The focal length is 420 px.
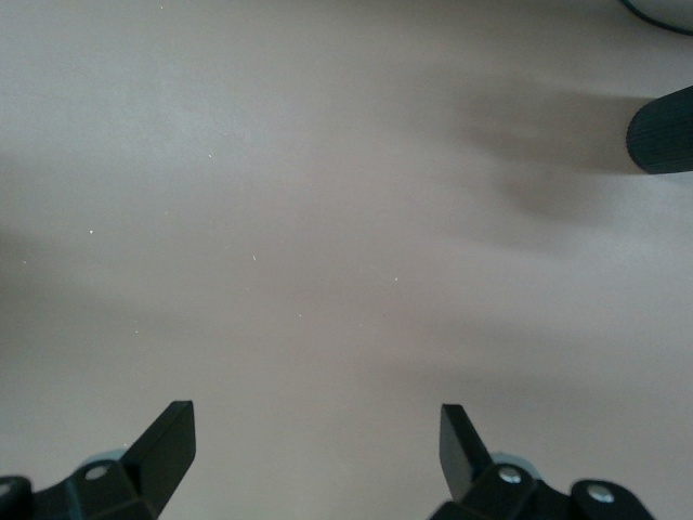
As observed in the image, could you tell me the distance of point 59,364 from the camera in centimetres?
58.6

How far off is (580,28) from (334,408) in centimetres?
59.8

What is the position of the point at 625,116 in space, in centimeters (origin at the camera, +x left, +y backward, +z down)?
(-35.9, -53.9, -18.9)

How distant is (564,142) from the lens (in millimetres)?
544

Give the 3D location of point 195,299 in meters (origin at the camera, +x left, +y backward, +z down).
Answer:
(0.211, -0.572, 0.052)

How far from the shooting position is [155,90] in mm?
537

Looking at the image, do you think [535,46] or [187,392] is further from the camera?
[187,392]

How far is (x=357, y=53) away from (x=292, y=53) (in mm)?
83

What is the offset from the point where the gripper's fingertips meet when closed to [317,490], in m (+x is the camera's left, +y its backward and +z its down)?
(0.035, -0.446, 0.275)

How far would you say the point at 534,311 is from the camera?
1.880ft

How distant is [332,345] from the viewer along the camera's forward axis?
1.904ft

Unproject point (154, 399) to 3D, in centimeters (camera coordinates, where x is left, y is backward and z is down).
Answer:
(27.7, -59.2, 19.6)

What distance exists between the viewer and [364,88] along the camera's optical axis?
536mm

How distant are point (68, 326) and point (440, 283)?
518mm

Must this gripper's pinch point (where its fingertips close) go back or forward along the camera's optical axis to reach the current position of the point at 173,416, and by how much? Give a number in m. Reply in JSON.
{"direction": "back", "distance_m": 0.028}

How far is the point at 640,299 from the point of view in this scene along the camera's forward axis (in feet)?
1.871

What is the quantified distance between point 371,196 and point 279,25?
0.245 m

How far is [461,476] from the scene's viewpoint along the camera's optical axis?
0.120 meters

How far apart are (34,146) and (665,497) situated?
1.010 meters

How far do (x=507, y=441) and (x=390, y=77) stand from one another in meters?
0.528

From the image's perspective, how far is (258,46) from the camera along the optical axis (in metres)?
0.530

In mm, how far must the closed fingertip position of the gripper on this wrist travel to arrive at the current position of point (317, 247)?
408

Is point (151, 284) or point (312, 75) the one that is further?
point (151, 284)

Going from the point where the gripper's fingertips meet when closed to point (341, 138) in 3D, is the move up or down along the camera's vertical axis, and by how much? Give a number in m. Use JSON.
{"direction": "up", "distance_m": 0.220}
